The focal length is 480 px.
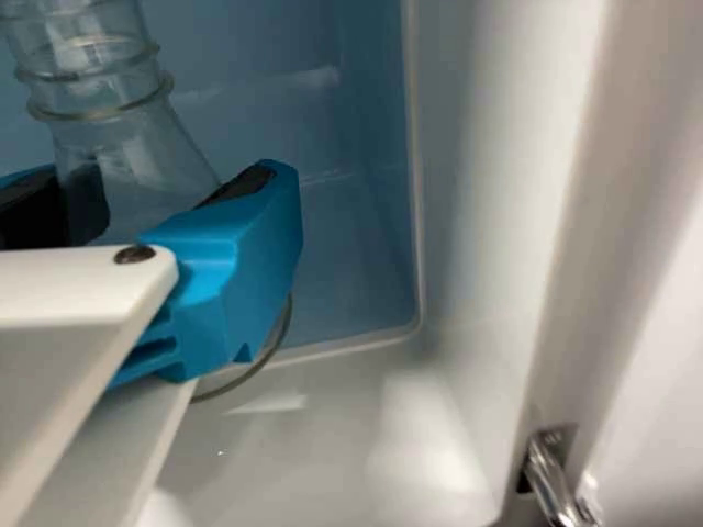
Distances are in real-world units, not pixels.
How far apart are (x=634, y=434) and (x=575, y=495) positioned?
0.032 meters

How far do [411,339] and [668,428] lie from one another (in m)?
0.110

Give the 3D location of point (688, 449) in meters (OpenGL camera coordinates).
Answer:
(0.059, -0.032, -0.084)

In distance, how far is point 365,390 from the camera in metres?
0.181

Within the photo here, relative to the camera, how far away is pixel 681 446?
85mm

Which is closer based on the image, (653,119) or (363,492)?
(653,119)

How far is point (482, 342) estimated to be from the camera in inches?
4.99

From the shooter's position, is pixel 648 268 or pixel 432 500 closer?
pixel 648 268

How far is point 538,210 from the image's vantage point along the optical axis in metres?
0.085

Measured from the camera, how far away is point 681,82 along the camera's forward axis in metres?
0.063

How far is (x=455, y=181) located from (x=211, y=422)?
0.124 metres

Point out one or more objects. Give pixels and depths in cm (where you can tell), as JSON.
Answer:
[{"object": "flask", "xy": [100, 66]}, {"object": "incubator", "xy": [494, 220], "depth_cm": 10.5}]

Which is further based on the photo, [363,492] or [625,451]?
[363,492]

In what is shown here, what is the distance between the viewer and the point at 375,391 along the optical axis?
0.180 metres

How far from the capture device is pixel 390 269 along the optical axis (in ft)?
0.719

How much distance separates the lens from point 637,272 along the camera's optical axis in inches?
3.20

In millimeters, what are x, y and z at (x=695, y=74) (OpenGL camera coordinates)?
(45, 25, -62)

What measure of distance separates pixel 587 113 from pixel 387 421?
131mm
